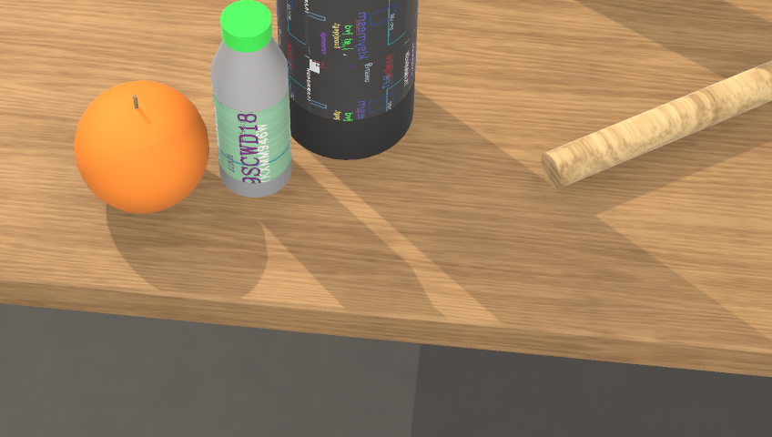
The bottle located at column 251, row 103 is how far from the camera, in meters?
approximately 1.122 metres
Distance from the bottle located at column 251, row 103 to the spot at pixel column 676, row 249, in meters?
approximately 0.283 metres
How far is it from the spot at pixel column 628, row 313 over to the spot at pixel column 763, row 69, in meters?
approximately 0.206 metres
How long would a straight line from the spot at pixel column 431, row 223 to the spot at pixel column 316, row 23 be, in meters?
approximately 0.155 metres
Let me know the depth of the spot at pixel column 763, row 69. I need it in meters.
approximately 1.235 metres
